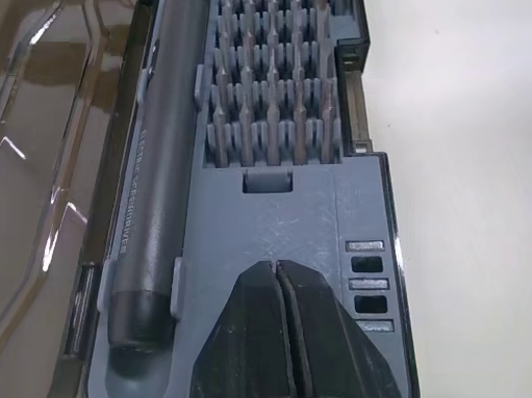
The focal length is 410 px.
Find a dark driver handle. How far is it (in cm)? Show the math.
Location: (152, 189)
Edge pixels: (139, 168), (190, 174)
Span in the image = √((190 - 139)² + (174 - 168)²) = 51 px
True span ≈ 1.4 cm
Distance = focal length · true span / span in the image = 410 · 1.4 / 51 = 11.3 cm
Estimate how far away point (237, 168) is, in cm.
11.8
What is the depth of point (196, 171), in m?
0.120
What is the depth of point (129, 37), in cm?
16.5
